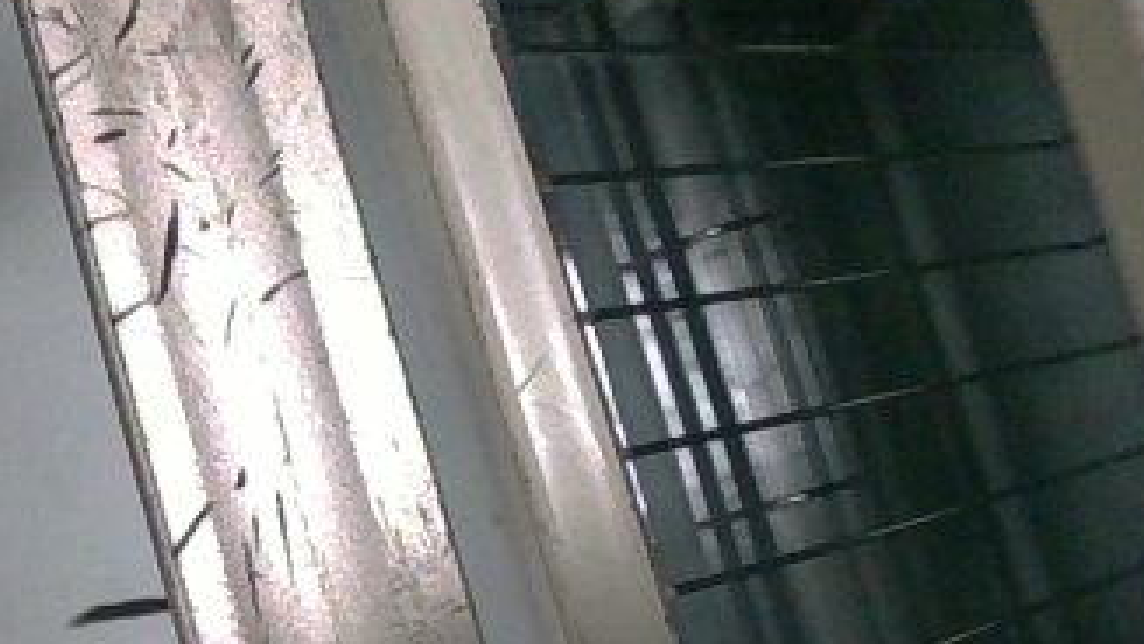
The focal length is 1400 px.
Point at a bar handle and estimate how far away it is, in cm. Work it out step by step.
Position in the image: (218, 470)
Opposite edges: (144, 493), (415, 425)
Size in the image = √((415 − 144)² + (493 − 425)²) = 279 px
Actual size ≈ 2.2 cm
Distance = focal length × actual size ÷ size in the image = 1400 × 2.2 ÷ 279 = 11.0 cm
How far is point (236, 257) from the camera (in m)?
0.109
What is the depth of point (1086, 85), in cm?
12.5
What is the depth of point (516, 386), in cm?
10.0
